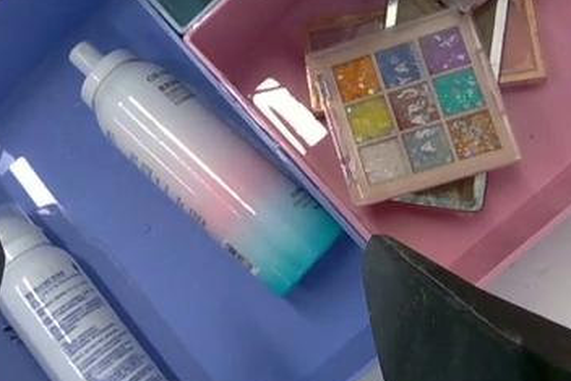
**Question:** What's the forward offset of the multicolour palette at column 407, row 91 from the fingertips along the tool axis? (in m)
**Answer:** About 0.118 metres, forward only.

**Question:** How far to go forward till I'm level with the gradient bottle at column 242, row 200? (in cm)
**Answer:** Something like 8.6 centimetres.

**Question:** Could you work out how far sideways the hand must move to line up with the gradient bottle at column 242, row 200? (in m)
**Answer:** About 0.022 metres right, I think.

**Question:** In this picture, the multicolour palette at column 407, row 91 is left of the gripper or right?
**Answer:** Easy: right.

